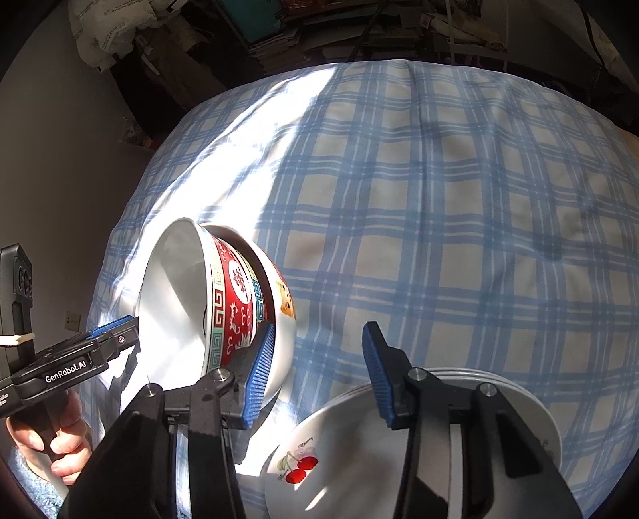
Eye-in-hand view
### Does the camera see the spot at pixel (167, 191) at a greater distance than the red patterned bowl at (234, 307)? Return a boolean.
True

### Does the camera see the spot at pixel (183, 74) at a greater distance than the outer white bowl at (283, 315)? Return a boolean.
True

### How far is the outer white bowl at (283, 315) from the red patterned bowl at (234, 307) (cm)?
Just about 3.1 cm.

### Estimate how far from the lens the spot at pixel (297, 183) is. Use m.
About 0.198 m.

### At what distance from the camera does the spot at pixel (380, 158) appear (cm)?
18.6 cm.

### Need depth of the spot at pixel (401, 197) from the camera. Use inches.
6.6 in, roughly.

